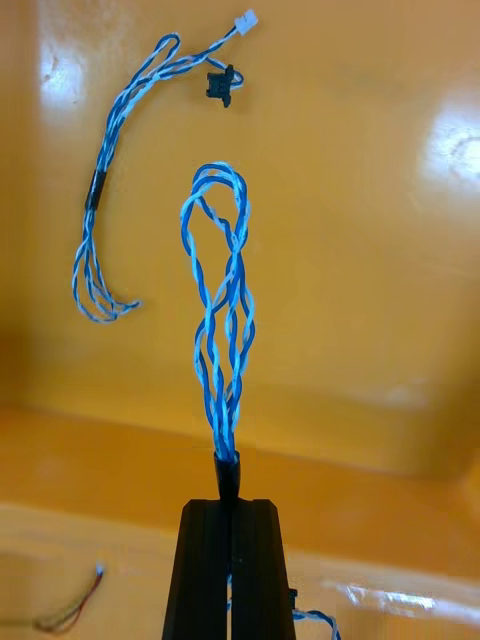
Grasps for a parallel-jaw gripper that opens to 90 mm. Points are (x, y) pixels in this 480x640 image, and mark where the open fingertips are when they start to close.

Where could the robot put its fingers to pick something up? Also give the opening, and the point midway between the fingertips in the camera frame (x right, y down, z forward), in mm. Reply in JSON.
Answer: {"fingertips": [[184, 78], [257, 97]], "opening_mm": 32, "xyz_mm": [-5, -100, 169]}

